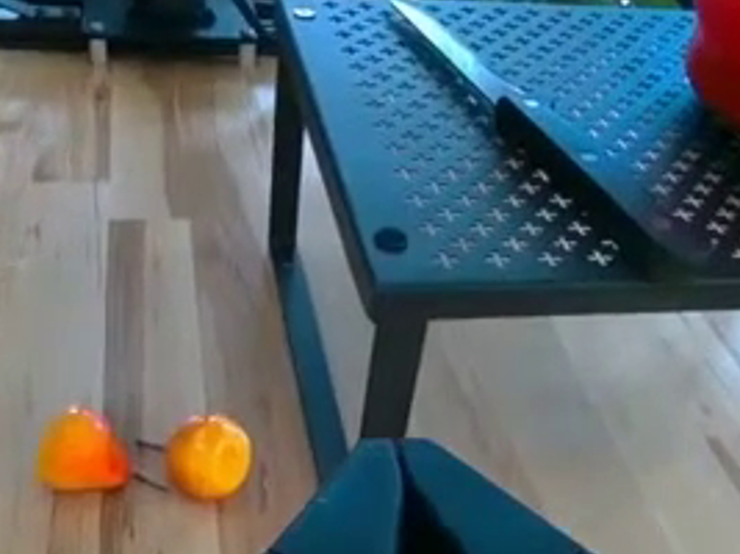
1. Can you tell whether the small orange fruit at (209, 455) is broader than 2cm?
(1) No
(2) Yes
2
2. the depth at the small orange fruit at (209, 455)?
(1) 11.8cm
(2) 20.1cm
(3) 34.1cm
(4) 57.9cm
3
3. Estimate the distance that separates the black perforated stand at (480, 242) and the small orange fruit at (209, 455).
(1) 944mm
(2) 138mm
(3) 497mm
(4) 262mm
2
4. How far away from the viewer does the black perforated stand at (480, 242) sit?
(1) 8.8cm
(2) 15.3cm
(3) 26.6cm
3
